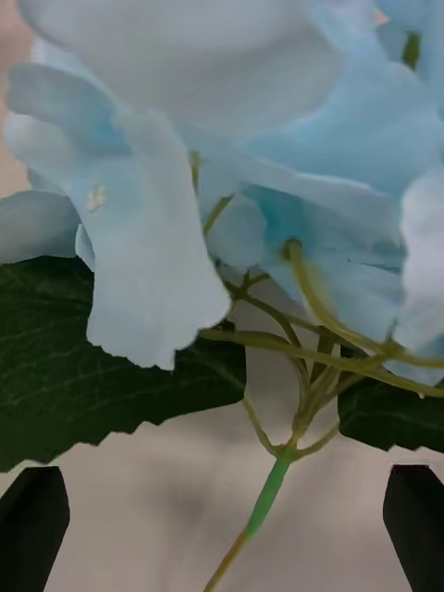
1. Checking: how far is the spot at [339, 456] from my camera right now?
123 mm
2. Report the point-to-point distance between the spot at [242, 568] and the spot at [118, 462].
61 mm
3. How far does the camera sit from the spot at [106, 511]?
142 mm
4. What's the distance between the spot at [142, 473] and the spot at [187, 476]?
17 mm
